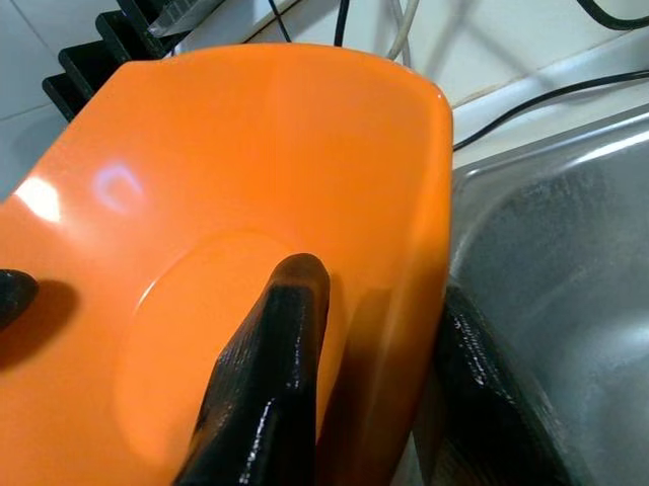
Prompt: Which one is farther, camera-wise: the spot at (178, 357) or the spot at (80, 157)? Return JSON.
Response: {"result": "spot at (80, 157)"}

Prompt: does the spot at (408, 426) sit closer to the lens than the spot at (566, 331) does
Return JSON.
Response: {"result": true}

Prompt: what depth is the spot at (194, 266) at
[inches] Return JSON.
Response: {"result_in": 6.5}

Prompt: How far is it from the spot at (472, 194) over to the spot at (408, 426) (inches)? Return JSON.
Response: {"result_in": 10.9}

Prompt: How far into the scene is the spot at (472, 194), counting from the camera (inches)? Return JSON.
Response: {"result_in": 12.4}

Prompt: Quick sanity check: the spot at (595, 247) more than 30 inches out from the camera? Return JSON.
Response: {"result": false}

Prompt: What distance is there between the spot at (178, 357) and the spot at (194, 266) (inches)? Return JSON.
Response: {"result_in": 1.4}

